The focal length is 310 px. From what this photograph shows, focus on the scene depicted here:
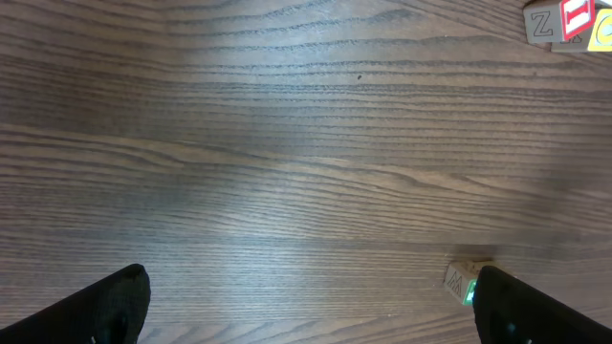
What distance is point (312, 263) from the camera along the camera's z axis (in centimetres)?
27.8

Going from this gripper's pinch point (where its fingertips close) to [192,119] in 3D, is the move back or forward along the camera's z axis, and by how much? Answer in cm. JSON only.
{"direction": "forward", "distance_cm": 11.7}

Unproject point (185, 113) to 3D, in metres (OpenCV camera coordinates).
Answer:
(-0.082, -0.040, 0.210)

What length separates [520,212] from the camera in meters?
0.328

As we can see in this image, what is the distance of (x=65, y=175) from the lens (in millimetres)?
203

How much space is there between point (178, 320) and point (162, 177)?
0.130 m

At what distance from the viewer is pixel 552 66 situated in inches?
10.84

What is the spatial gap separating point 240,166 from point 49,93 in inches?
4.87

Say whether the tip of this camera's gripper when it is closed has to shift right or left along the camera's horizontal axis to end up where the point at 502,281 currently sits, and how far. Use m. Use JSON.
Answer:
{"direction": "right", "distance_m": 0.053}

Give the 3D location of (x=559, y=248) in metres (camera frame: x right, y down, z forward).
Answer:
(0.301, 0.090, 0.366)

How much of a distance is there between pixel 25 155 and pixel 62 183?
1.02 inches

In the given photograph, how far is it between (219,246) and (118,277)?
0.564ft

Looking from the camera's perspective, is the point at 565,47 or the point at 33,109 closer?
the point at 33,109

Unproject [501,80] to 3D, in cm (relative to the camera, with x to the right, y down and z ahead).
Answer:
(16.8, -8.0, 26.6)

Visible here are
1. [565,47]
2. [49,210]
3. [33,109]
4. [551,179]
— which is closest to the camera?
[33,109]

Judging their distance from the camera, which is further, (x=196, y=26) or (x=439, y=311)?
(x=439, y=311)

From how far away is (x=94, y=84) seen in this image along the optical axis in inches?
7.49

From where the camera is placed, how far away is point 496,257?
0.341 m

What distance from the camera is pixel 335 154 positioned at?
24.9 centimetres

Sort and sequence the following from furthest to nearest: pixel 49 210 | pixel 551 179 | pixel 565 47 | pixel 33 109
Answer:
pixel 551 179
pixel 565 47
pixel 49 210
pixel 33 109

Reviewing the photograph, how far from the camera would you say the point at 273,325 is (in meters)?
0.291

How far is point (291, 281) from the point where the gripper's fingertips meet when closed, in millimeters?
195

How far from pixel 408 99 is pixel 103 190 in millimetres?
236

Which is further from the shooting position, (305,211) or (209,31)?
(305,211)

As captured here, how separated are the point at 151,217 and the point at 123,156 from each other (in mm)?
49

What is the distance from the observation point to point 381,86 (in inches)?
9.43

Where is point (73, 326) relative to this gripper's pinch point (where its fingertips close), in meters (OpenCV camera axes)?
(-0.048, -0.002, -0.031)
